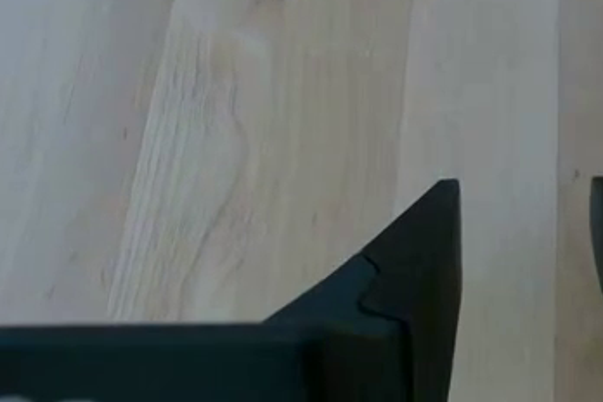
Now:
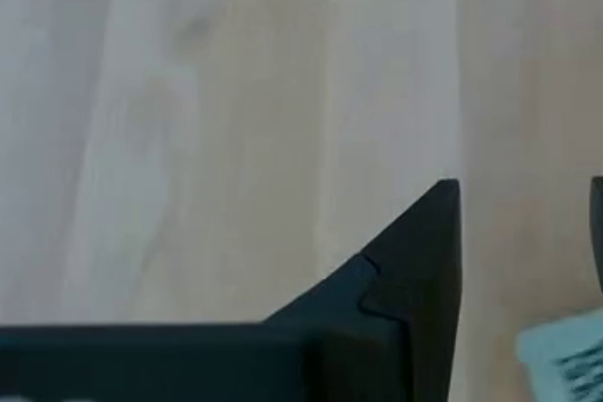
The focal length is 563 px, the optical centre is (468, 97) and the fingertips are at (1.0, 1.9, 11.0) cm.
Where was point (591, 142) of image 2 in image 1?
out of view
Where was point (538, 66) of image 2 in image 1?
out of view
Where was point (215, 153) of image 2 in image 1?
[285, 130]
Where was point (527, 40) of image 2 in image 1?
out of view
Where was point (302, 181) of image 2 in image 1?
[379, 163]
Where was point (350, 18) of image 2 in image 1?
out of view
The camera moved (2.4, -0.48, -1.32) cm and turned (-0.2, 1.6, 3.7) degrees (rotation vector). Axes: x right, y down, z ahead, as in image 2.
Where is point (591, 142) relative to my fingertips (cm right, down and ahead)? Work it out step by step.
In image 1: out of view, so can't triangulate
Depth ≈ 16.1 cm
Right of the camera = (x - centre x) · depth / focal length = (591 - 468) · 16.1 / 563 = 3.5 cm
Down from the camera = (y - centre y) · depth / focal length = (142 - 97) · 16.1 / 563 = 1.3 cm
Offset = (right, down, depth) - fingertips = (3.5, 1.3, 16.1) - (1.0, 1.9, 11.0) = (2.5, -0.6, 5.1) cm
Is that point where the fingertips would close? no
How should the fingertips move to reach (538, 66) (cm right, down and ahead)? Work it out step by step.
In image 1: out of view, so can't triangulate
Depth ≈ 17.2 cm
Right of the camera = (x - centre x) · depth / focal length = (538 - 468) · 17.2 / 563 = 2.1 cm
Down from the camera = (y - centre y) · depth / focal length = (66 - 97) · 17.2 / 563 = -0.9 cm
Offset = (right, down, depth) - fingertips = (2.1, -0.9, 17.2) - (1.0, 1.9, 11.0) = (1.1, -2.8, 6.2) cm
Is that point where the fingertips would close? no
